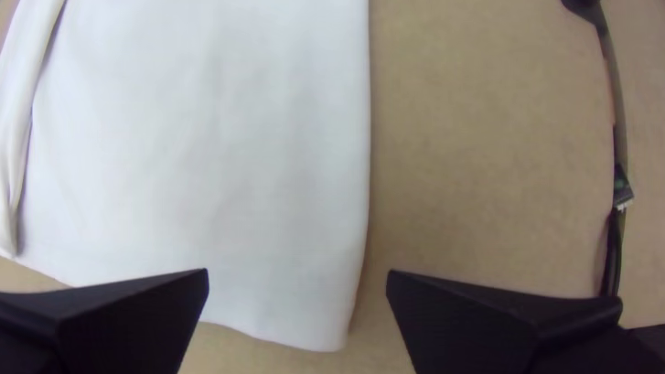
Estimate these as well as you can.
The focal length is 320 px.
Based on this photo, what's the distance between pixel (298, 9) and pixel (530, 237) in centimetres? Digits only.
19.1
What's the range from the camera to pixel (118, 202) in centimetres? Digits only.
16.7
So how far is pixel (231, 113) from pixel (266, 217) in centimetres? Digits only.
6.1
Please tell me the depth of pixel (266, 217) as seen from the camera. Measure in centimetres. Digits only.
16.2
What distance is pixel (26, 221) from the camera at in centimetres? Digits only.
17.1
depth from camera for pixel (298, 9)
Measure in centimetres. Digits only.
17.0
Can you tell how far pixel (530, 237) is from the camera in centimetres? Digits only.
15.4
